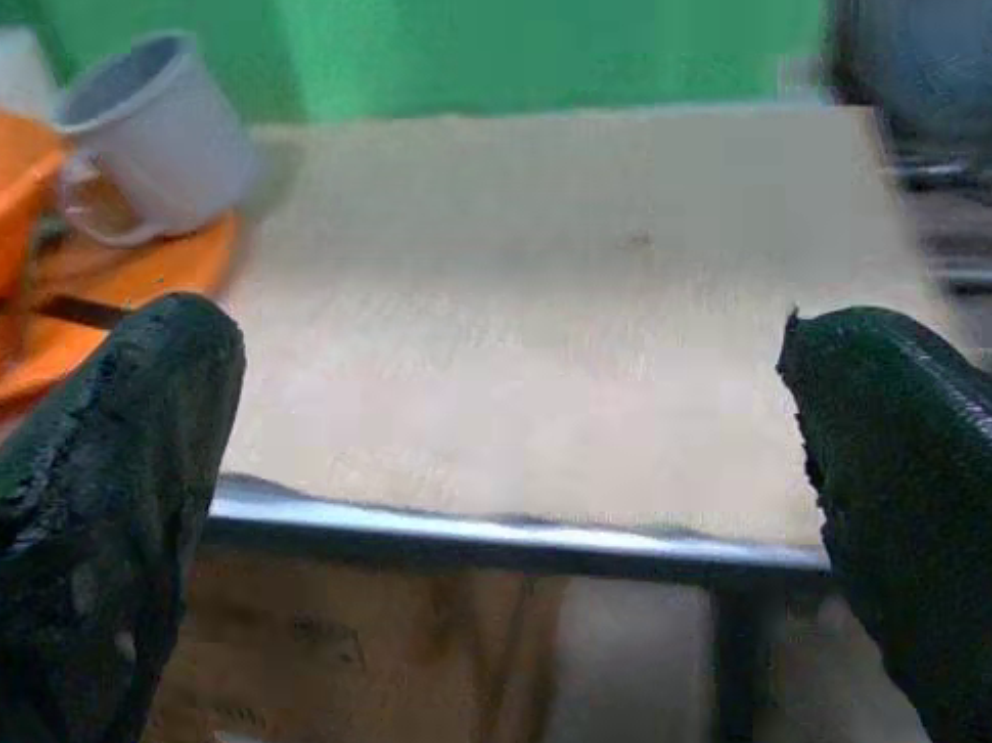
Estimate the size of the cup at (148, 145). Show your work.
Real size ≈ 9.6 cm
Edge pixels: (60, 195), (228, 101)
Apparent size = √((228 − 60)² + (195 − 101)²) = 193 px
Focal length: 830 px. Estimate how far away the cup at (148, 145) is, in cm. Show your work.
Distance = focal length × real size / apparent size = 830 × 9.6 / 193 = 41.3 cm
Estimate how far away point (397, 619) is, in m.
0.546
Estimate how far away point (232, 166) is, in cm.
44.5
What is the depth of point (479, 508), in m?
0.270
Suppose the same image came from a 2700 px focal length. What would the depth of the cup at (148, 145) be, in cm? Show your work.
Distance = focal length × real size / apparent size = 2700 × 9.6 / 193 = 134.3 cm
